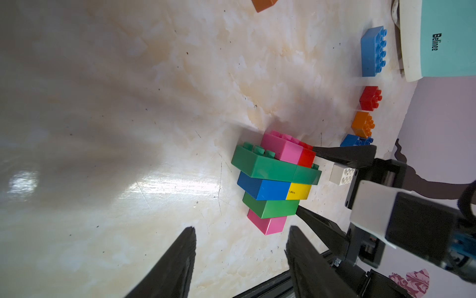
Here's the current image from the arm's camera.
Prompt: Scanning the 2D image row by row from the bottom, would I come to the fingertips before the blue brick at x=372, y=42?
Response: Yes.

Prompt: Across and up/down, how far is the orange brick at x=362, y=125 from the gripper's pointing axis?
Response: Shift 9.0 inches right and 1.0 inches down.

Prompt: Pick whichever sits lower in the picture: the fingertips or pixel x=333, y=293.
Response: In the picture, pixel x=333, y=293 appears lower than the fingertips.

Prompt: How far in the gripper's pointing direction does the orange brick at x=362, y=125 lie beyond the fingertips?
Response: 8.9 inches or so.

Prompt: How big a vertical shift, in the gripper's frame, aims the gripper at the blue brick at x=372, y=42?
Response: Offset is 4.0 inches up.

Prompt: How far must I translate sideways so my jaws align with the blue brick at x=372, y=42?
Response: Maybe 8.0 inches right.

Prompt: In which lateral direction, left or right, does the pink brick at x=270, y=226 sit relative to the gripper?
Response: Should be right.

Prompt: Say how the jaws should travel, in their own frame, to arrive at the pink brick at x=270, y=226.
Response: Shift 1.3 inches right, 2.7 inches down and 2.4 inches forward.

